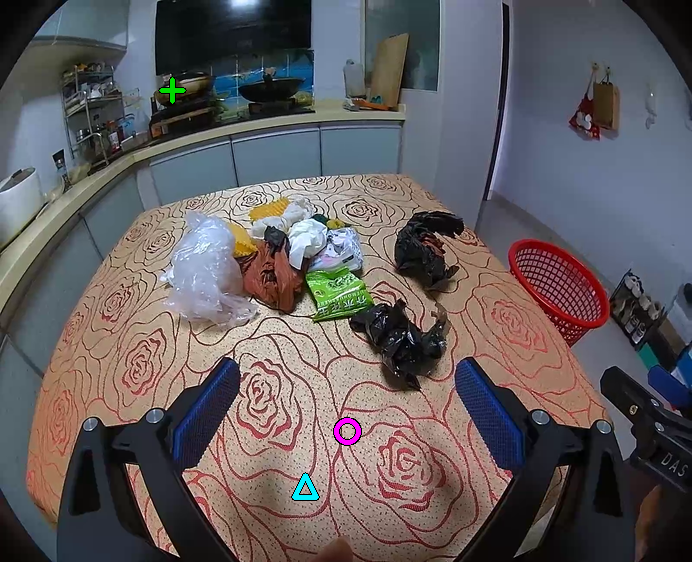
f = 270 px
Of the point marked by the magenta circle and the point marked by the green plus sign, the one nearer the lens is the point marked by the magenta circle.
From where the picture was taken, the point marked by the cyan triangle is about 0.143 m away.
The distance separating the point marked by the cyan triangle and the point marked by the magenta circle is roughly 0.053 m.
